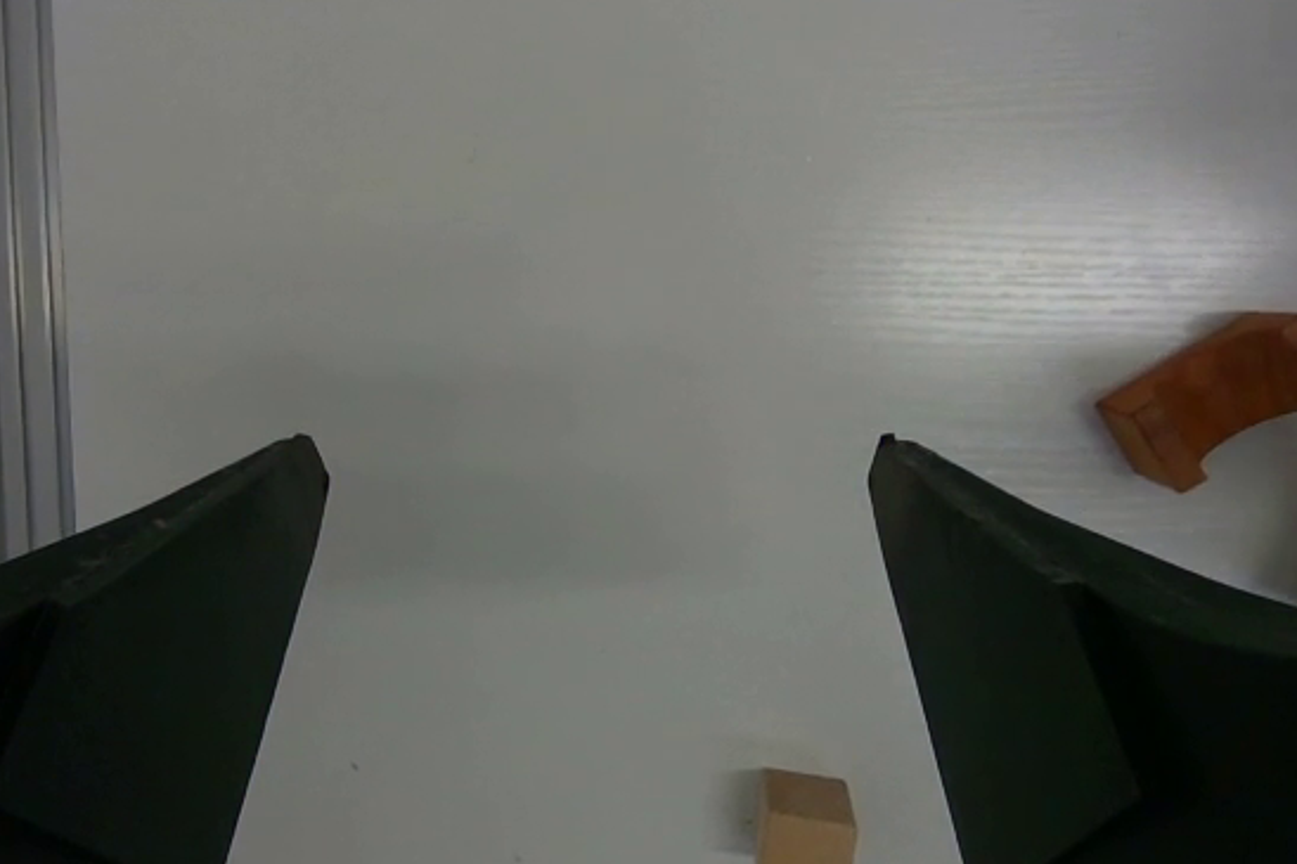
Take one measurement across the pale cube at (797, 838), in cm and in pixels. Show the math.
Real size ≈ 3.2 cm
Endpoints: (757, 836), (856, 843)
Size in the image = √((856 − 757)² + (843 − 836)²) = 99 px
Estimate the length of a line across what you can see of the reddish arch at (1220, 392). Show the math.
Real size ≈ 3.1 cm
Endpoints: (1191, 341), (1241, 429)
Size in the image = √((1241 − 1191)² + (429 − 341)²) = 101 px
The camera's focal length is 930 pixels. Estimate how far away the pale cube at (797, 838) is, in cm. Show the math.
Depth = focal length × real size ÷ size in the image = 930 × 3.2 ÷ 99 = 30.1 cm
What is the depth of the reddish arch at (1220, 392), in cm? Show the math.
Depth = focal length × real size ÷ size in the image = 930 × 3.1 ÷ 101 = 28.5 cm
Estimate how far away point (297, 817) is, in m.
0.34
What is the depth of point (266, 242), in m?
0.33
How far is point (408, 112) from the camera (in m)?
0.33
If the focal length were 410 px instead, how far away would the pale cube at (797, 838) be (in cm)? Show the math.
Depth = focal length × real size ÷ size in the image = 410 × 3.2 ÷ 99 = 13.3 cm
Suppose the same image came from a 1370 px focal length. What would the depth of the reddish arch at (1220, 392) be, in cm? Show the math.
Depth = focal length × real size ÷ size in the image = 1370 × 3.1 ÷ 101 = 42.0 cm
